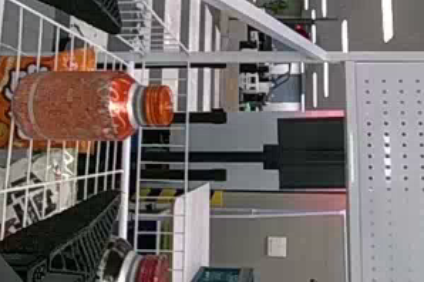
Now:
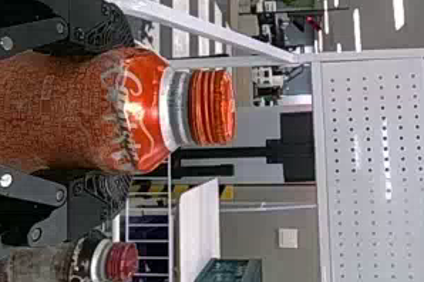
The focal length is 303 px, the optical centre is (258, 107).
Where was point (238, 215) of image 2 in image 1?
[227, 222]
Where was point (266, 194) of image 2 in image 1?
[257, 201]
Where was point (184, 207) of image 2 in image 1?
[176, 212]
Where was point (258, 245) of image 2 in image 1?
[247, 253]
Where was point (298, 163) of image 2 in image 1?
[296, 169]
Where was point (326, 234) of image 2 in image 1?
[358, 245]
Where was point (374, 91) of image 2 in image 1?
[411, 95]
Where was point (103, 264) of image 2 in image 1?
[132, 281]
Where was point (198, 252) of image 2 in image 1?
[188, 260]
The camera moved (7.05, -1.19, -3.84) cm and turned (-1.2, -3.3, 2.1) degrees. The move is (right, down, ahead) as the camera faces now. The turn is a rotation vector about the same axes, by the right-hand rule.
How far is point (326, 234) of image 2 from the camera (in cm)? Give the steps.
In image 1: (358, 245)
Lens distortion: small
Corrected for the turn = (358, 245) rotated by (1.2, 3.3, -2.1) degrees = (382, 236)
Shift in x = 382 − 326 = 56 px
Pixels from centre = 382 − 258 = 124 px
Depth = (focal length × move right − pixels from centre × move ahead) / shift = (303 × 7.05 − 124 × (-3.84)) / 56 = (2136.15 − (-476.16)) / 56 = 2612.31 / 56 = 46.6 cm
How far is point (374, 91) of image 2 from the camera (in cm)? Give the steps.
In image 1: (411, 95)
Lens distortion: small
Corrected for the turn = (411, 95) rotated by (1.2, 3.3, -2.1) degrees = (433, 82)
Shift in x = 433 − 374 = 59 px
Pixels from centre = 433 − 258 = 175 px
Depth = (focal length × move right − pixels from centre × move ahead) / shift = (303 × 7.05 − 175 × (-3.84)) / 59 = (2136.15 − (-672)) / 59 = 2808.15 / 59 = 47.6 cm
